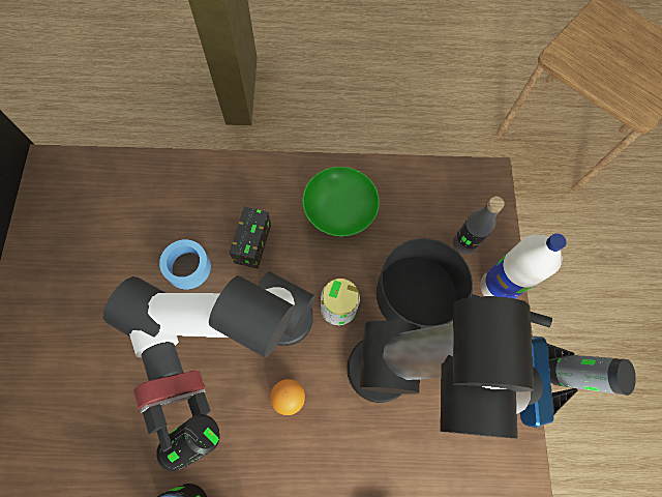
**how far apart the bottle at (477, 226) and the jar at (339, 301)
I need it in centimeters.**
34.3 cm

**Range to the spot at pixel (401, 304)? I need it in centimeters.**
115.8 cm

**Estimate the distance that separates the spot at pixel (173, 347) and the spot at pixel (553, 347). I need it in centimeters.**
65.9 cm

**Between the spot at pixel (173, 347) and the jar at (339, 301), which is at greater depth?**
The jar at (339, 301)

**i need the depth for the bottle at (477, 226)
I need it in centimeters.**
107.2 cm

